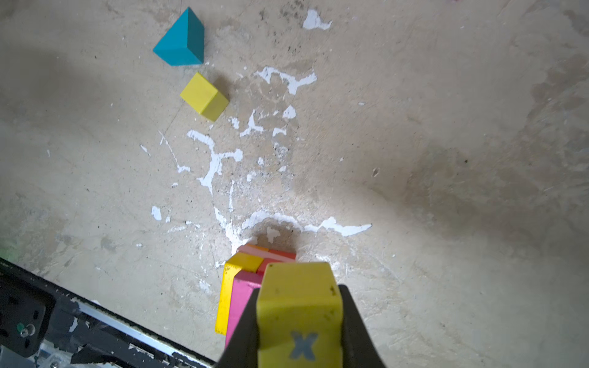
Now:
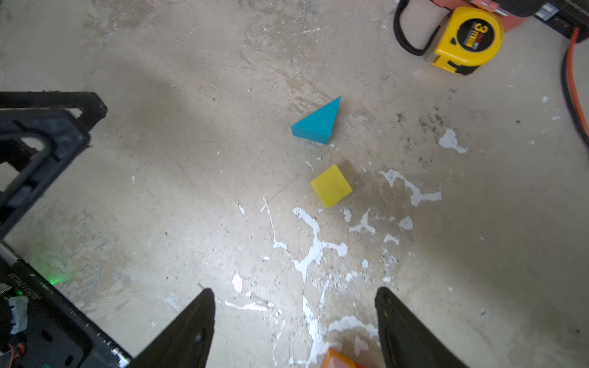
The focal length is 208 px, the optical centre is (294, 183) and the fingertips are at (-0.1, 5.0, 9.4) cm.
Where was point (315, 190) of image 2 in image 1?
[192, 106]
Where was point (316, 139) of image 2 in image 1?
[183, 57]
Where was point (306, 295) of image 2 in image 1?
[216, 204]
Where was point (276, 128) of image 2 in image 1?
[155, 64]
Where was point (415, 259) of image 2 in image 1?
[304, 143]
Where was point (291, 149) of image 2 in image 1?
[173, 79]
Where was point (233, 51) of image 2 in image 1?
[100, 6]
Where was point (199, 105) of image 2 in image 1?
[84, 67]
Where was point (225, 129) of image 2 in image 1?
[112, 81]
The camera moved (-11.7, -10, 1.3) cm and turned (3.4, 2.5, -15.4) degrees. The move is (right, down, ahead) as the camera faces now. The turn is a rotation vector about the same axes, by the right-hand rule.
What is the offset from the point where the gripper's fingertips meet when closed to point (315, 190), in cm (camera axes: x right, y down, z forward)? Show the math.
Same point in image 1: (192, 106)
Lens distortion: small
Without the rotation = (192, 106) rotated by (-3.4, -2.5, 15.4) degrees = (206, 93)
Parallax in x = 206 - 315 = -109 px
Pixels from centre = 206 - 294 = -88 px
Depth = (focal length * move right - pixels from centre * move ahead) / parallax = (208 * (-11.7) - (-88) * 1.3) / (-109) = (-2433.6 - (-114.4)) / (-109) = -2319.2 / (-109) = 21.3 cm
Right of the camera = (x - centre x) * depth / focal length = (315 - 294) * 21.3 / 208 = 2.2 cm
Down from the camera = (y - centre y) * depth / focal length = (190 - 183) * 21.3 / 208 = 0.7 cm
From the fingertips = (right, down, depth) - fingertips = (2.2, 0.7, 21.3) - (-0.1, 5.0, 9.4) = (2.3, -4.3, 11.9) cm
Between the fingers? no
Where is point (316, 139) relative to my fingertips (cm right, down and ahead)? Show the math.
Same point in image 1: (183, 57)
Lens distortion: small
Without the rotation = (183, 57) rotated by (-3.4, -2.5, 15.4) degrees = (211, 46)
Parallax in x = 211 - 316 = -105 px
Pixels from centre = 211 - 294 = -83 px
Depth = (focal length * move right - pixels from centre * move ahead) / parallax = (208 * (-11.7) - (-83) * 1.3) / (-105) = (-2433.6 - (-107.9)) / (-105) = -2325.7 / (-105) = 22.1 cm
Right of the camera ≈ 2.4 cm
Down from the camera ≈ -4.4 cm
From the fingertips = (right, down, depth) - fingertips = (2.4, -4.4, 22.1) - (-0.1, 5.0, 9.4) = (2.5, -9.4, 12.7) cm
Between the fingers? no
